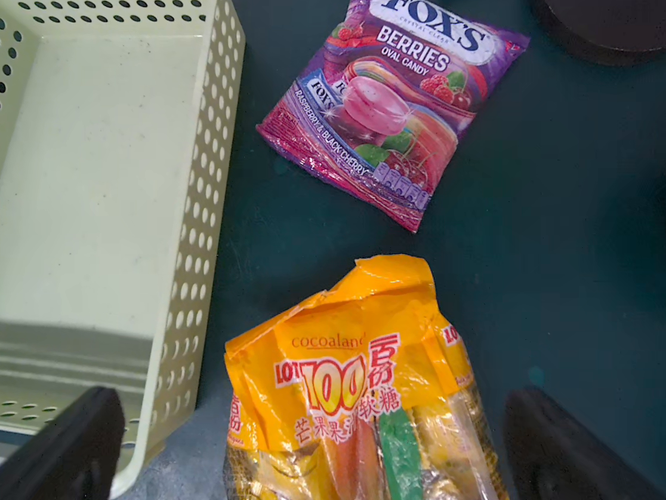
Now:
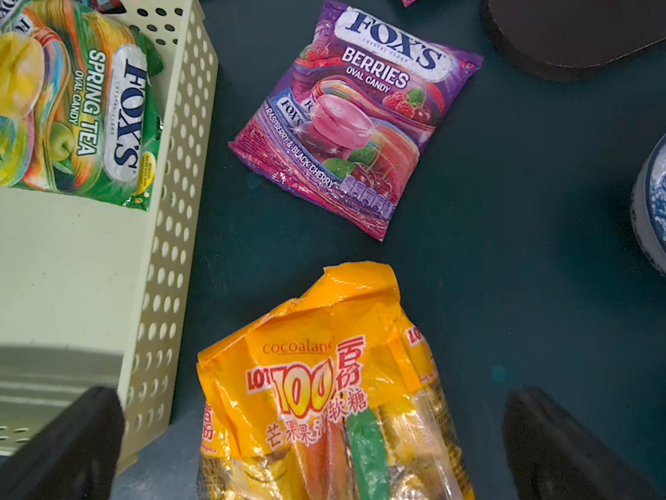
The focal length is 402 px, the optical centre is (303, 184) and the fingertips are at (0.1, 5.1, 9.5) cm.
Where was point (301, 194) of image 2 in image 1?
[331, 181]
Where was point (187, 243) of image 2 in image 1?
[213, 229]
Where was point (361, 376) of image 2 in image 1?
[394, 375]
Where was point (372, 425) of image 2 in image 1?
[405, 426]
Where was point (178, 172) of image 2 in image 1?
[205, 157]
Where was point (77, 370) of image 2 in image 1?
[105, 351]
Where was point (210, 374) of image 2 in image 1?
[238, 366]
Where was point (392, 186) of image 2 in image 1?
[428, 175]
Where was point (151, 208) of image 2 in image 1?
[179, 194]
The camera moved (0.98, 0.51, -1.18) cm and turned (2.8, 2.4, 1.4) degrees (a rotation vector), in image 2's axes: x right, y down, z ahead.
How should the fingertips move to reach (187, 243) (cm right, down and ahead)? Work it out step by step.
Same point in image 1: (213, 229)
Lens distortion: small
Without the rotation = (213, 229) rotated by (-2.8, -2.4, -1.4) degrees = (196, 252)
Parallax in x = 196 - 187 = 9 px, too small to triangulate
Depth by eye ≈ 29.0 cm
Right of the camera ≈ -8.4 cm
Down from the camera ≈ 3.9 cm
From the fingertips = (right, down, depth) - fingertips = (-8.4, 3.9, 29.0) - (0.1, 5.1, 9.5) = (-8.5, -1.2, 19.5) cm
Would closing now pinch that exact spot? no
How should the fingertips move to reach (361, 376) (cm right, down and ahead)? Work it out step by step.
Same point in image 1: (394, 375)
Lens distortion: small
Without the rotation = (394, 375) rotated by (-2.8, -2.4, -1.4) degrees = (383, 396)
Parallax in x = 383 - 361 = 22 px
Pixels from centre = 383 - 303 = 80 px
Depth = (focal length · move right - pixels from centre · move ahead) / parallax = (402 · 0.98 - 80 · (-1.18)) / 22 = (393.96 - (-94.4)) / 22 = 488.36 / 22 = 22.2 cm
Right of the camera ≈ 3.2 cm
Down from the camera ≈ 9.9 cm
From the fingertips = (right, down, depth) - fingertips = (3.2, 9.9, 22.2) - (0.1, 5.1, 9.5) = (3.1, 4.8, 12.7) cm
Would closing now pinch that exact spot? no
